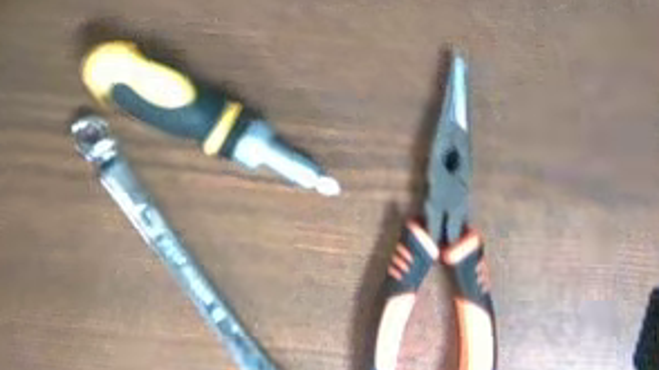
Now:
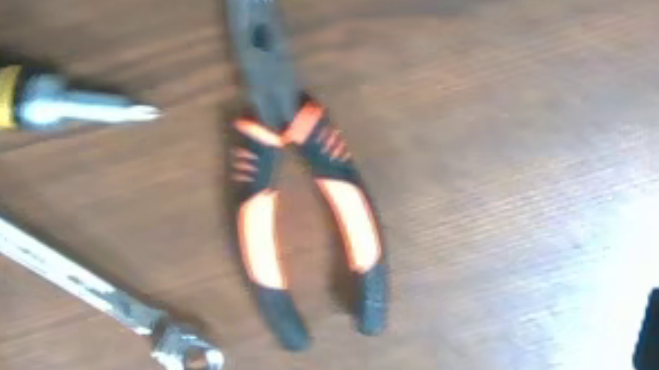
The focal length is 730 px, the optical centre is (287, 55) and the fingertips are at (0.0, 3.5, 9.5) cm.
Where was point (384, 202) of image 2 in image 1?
[503, 344]
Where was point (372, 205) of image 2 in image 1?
[496, 343]
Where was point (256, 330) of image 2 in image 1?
out of view
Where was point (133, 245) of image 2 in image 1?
[268, 296]
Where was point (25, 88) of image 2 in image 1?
[242, 126]
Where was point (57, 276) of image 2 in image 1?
[194, 297]
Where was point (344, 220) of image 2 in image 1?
[467, 347]
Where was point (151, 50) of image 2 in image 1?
[349, 135]
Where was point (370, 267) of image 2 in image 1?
out of view
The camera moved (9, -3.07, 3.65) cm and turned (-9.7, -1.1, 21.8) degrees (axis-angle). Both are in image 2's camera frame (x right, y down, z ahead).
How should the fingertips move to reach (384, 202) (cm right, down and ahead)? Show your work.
Same point in image 1: (503, 344)
Lens distortion: small
Corrected for the turn = (503, 344) rotated by (9.7, 1.1, -21.8) degrees = (575, 115)
Disparity in x = 575 - 384 = 191 px
Pixels from centre = 575 - 287 = 288 px
Depth = (focal length * move right - pixels from centre * move ahead) / disparity = (730 * 9 - 288 * 3.65) / 191 = (6570 - 1051.2) / 191 = 5518.8 / 191 = 28.9 cm
Right of the camera = (x - centre x) * depth / focal length = (384 - 287) * 28.9 / 730 = 3.8 cm
Down from the camera = (y - centre y) * depth / focal length = (202 - 55) * 28.9 / 730 = 5.8 cm
Offset = (right, down, depth) - fingertips = (3.8, 5.8, 28.9) - (0.0, 3.5, 9.5) = (3.8, 2.3, 19.4) cm
Would closing now pinch that exact spot? no
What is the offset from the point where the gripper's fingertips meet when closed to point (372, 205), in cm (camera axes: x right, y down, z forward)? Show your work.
Same point in image 1: (496, 343)
Lens distortion: small
Corrected for the turn = (496, 343) rotated by (9.7, 1.1, -21.8) degrees = (569, 117)
Disparity in x = 569 - 372 = 197 px
Pixels from centre = 569 - 287 = 282 px
Depth = (focal length * move right - pixels from centre * move ahead) / disparity = (730 * 9 - 282 * 3.65) / 197 = (6570 - 1029.3) / 197 = 5540.7 / 197 = 28.1 cm
Right of the camera = (x - centre x) * depth / focal length = (372 - 287) * 28.1 / 730 = 3.3 cm
Down from the camera = (y - centre y) * depth / focal length = (205 - 55) * 28.1 / 730 = 5.8 cm
Offset = (right, down, depth) - fingertips = (3.3, 5.8, 28.1) - (0.0, 3.5, 9.5) = (3.3, 2.3, 18.6) cm
Would closing now pinch that exact spot? no
